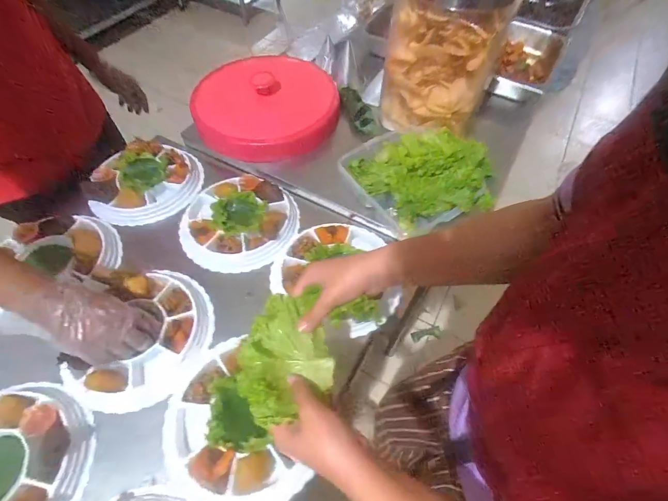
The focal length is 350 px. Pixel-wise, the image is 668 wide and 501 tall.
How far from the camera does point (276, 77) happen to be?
822 millimetres

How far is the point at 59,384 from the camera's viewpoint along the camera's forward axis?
53.0 centimetres

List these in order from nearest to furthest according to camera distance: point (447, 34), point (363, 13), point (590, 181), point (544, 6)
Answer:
point (590, 181) < point (447, 34) < point (363, 13) < point (544, 6)

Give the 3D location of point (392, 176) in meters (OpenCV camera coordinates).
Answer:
(0.104, -0.132, 0.616)

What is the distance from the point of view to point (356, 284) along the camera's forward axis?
38.3 centimetres

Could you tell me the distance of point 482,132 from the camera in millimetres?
887

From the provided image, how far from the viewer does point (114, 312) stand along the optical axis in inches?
19.26

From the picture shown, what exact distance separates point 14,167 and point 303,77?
2.163ft

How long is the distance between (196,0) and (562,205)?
276.0 centimetres

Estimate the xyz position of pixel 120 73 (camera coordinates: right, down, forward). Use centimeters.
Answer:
(-58.8, -48.6, 94.8)

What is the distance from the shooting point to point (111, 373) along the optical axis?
0.51 metres

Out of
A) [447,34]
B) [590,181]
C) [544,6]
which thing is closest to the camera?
[590,181]

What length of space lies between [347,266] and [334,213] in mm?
338

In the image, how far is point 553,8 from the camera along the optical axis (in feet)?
3.85

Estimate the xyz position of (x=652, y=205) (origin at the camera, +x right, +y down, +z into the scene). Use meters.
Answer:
(0.277, -0.039, 0.301)

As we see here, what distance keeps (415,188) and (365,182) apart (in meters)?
0.09

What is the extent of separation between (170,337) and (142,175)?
374 millimetres

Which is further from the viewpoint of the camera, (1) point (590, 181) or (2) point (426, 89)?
(2) point (426, 89)

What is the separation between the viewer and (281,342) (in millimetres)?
392

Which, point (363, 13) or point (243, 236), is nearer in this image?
point (243, 236)

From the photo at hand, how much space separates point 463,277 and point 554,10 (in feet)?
4.32

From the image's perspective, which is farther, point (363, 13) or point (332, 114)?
point (363, 13)

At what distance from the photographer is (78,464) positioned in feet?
1.51
